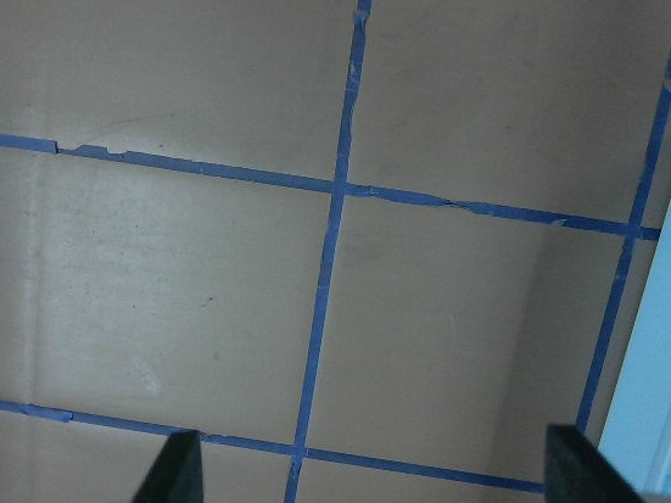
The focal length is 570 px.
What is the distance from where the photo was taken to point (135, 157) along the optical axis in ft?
1.498

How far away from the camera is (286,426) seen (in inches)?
19.94

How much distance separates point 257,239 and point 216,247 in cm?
3.6

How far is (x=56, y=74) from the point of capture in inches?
17.47

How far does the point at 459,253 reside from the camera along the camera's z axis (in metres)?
0.465

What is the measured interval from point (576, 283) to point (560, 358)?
0.219 ft

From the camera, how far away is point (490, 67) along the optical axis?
0.431 m

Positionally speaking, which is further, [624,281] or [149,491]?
[624,281]

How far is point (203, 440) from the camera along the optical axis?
1.684ft

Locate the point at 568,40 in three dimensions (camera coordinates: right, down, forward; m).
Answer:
(0.175, -0.159, 0.425)

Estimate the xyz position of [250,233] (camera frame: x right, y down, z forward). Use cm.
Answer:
(-7.1, -1.5, 46.7)

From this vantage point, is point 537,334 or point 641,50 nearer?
point 641,50

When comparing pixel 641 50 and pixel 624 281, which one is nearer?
pixel 641 50

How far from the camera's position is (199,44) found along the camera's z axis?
1.426 feet

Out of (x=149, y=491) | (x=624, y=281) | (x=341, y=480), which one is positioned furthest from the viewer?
(x=341, y=480)

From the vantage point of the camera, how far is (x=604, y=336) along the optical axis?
1.564 feet

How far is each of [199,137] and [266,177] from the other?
0.062 metres

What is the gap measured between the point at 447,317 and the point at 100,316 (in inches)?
11.71

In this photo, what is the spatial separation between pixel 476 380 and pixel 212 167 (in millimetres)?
286

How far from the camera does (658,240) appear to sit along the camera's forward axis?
0.455m

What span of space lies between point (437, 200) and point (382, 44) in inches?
5.06

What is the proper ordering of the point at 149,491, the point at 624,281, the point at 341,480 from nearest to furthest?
the point at 149,491 < the point at 624,281 < the point at 341,480

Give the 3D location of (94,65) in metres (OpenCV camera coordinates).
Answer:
(-0.190, -0.147, 0.441)
